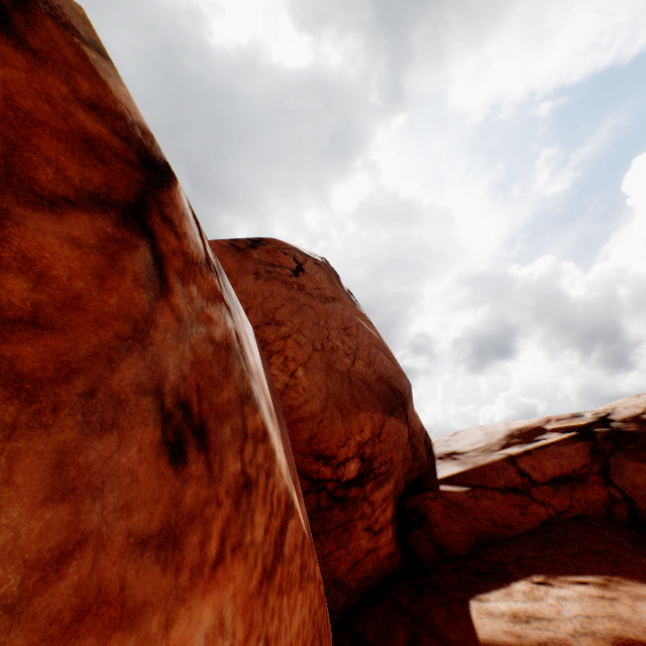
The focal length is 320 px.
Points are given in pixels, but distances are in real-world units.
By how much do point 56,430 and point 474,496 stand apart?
11.7m

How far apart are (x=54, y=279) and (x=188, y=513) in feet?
4.03

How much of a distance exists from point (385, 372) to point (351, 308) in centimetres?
316

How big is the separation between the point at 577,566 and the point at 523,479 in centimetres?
294

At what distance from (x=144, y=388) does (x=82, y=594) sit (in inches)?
28.2

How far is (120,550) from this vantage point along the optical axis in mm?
1214

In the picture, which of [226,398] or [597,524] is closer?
[226,398]

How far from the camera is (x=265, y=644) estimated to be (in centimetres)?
214

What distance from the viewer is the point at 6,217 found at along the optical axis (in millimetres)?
1130

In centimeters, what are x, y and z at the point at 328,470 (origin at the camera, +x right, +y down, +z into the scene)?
(14, 381, 832)

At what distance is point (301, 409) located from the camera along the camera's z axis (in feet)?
26.2

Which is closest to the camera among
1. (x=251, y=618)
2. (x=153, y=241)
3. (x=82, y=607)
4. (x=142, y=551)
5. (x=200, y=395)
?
(x=82, y=607)

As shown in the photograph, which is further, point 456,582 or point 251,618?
point 456,582

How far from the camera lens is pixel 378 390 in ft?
34.2

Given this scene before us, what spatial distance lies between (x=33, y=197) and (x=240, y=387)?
1564mm

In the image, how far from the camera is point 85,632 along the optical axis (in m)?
1.04

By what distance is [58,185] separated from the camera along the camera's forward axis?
133 centimetres

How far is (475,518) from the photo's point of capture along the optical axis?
9602mm

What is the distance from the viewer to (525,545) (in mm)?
8672

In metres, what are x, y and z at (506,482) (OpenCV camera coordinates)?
(5.96, 5.21, 10.52)

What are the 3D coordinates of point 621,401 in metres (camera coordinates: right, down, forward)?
(13.97, 3.66, 15.13)

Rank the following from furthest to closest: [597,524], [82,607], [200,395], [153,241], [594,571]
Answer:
[597,524], [594,571], [200,395], [153,241], [82,607]

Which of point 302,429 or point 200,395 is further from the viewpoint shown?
point 302,429
